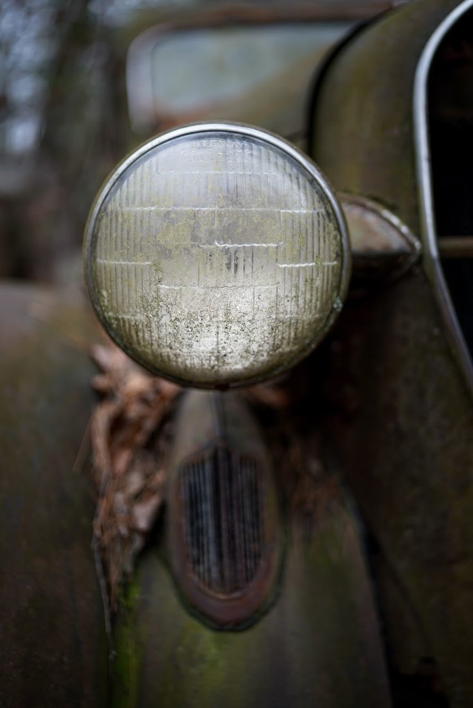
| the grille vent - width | 0.06 m |
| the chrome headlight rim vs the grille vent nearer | the chrome headlight rim |
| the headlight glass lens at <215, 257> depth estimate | 0.67 m |
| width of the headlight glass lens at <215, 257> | 0.18 m |
